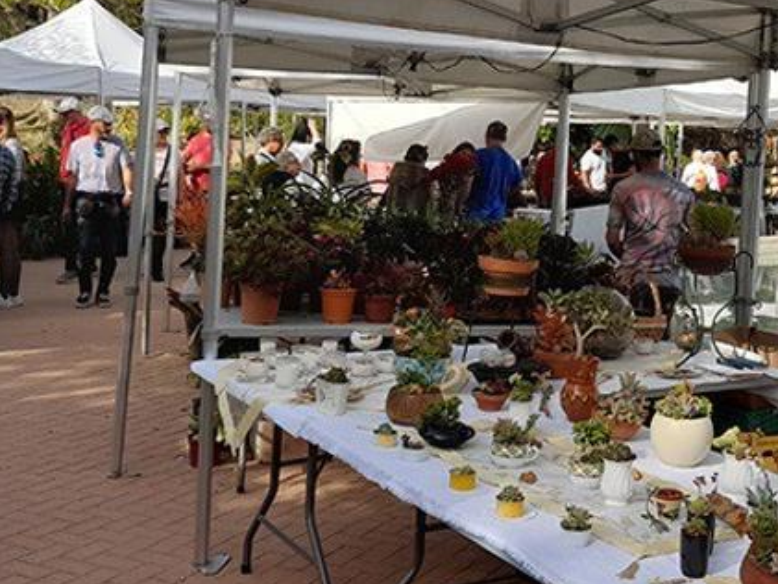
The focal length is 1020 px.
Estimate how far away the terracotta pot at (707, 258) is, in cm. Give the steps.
Opposite edges: (679, 258), (734, 260)
Physical span: about 28.6 cm
Span in pixels = sqrt((734 - 679)^2 + (260 - 258)^2) = 55 px
Distance from the camera = focal length * physical span / span in pixels = 1020 * 28.6 / 55 = 530.4 cm
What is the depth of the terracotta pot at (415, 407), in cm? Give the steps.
Opposite edges: (385, 399), (442, 399)
Physical span: about 17.9 cm
Span in pixels = 442 - 385 = 57 px
Distance from the camera = focal length * physical span / span in pixels = 1020 * 17.9 / 57 = 320.3 cm
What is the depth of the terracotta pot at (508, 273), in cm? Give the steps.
Opposite edges: (479, 267), (538, 267)
Physical span: about 26.8 cm
Span in pixels = 538 - 479 = 59 px
Distance from the camera = focal length * physical span / span in pixels = 1020 * 26.8 / 59 = 463.3 cm
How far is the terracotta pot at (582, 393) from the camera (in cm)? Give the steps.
Opposite edges: (580, 356), (580, 422)
Physical span: about 21.4 cm
Span in pixels = 422 - 356 = 66 px
Distance from the camera = focal length * physical span / span in pixels = 1020 * 21.4 / 66 = 330.7 cm
